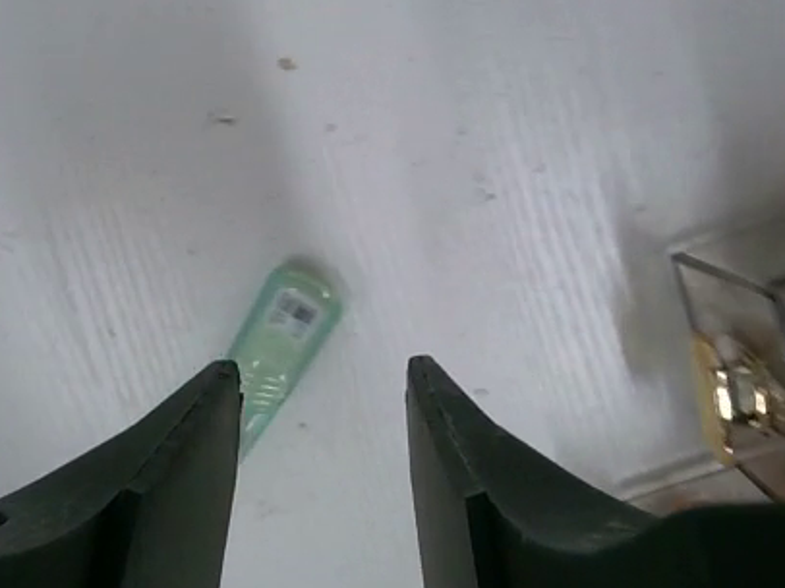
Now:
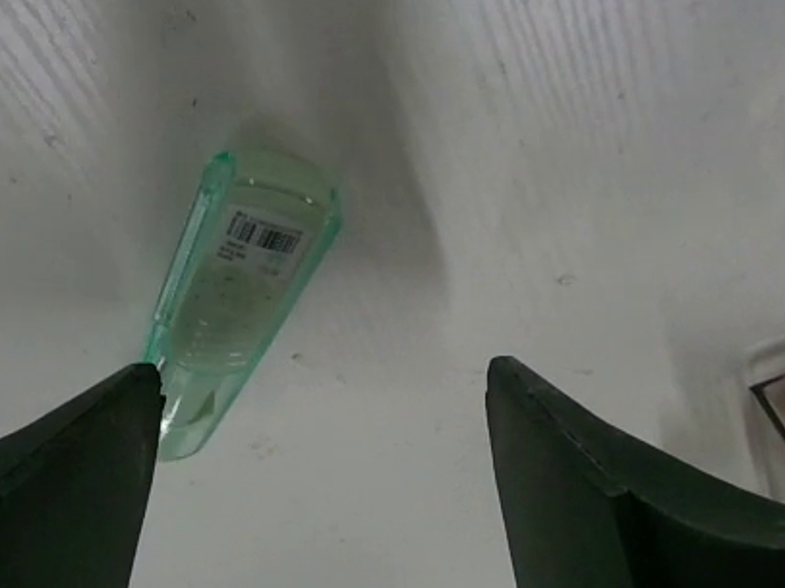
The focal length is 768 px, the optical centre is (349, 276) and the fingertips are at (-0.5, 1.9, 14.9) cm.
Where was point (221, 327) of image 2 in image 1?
[265, 372]
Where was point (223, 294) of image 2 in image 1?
[268, 348]
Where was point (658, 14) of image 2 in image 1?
[523, 224]
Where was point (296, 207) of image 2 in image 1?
[316, 294]
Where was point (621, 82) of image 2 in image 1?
[506, 261]
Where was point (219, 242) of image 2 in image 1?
[271, 311]
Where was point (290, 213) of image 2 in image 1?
[312, 297]
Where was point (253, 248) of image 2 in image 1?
[289, 317]
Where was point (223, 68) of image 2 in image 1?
[288, 221]
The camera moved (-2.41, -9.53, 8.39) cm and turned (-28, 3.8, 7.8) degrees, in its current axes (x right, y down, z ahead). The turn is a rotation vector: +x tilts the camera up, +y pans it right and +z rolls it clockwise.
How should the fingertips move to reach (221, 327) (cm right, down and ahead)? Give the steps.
Same point in image 1: (265, 372)
Lens distortion: small
Without the rotation = (265, 372) rotated by (28, -3.8, -7.8) degrees = (193, -1)
Parallax in y = -1 - 327 = -328 px
Pixels from centre = -1 - 276 = -277 px
Depth = (focal length * move down - pixels from centre * move ahead) / parallax = (768 * (-9.53) - (-277) * 8.39) / (-328) = (-7319.04 - (-2324.03)) / (-328) = -4995.01 / (-328) = 15.2 cm
Right of the camera = (x - centre x) * depth / focal length = (221 - 349) * 15.2 / 768 = -2.5 cm
Down from the camera = (y - centre y) * depth / focal length = (327 - 276) * 15.2 / 768 = 1.0 cm
Offset = (right, down, depth) - fingertips = (-2.5, 1.0, 15.2) - (-0.5, 1.9, 14.9) = (-2.0, -0.9, 0.3) cm
Between the fingers? maybe
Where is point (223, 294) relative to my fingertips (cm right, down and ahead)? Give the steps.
Same point in image 1: (268, 348)
Lens distortion: small
Without the rotation = (268, 348) rotated by (28, -3.8, -7.8) degrees = (191, -29)
Parallax in y = -29 - 294 = -323 px
Pixels from centre = -29 - 276 = -305 px
Depth = (focal length * move down - pixels from centre * move ahead) / parallax = (768 * (-9.53) - (-305) * 8.39) / (-323) = (-7319.04 - (-2558.95)) / (-323) = -4760.09 / (-323) = 14.7 cm
Right of the camera = (x - centre x) * depth / focal length = (223 - 349) * 14.7 / 768 = -2.4 cm
Down from the camera = (y - centre y) * depth / focal length = (294 - 276) * 14.7 / 768 = 0.3 cm
Offset = (right, down, depth) - fingertips = (-2.4, 0.3, 14.7) - (-0.5, 1.9, 14.9) = (-1.9, -1.6, -0.2) cm
Between the fingers? maybe
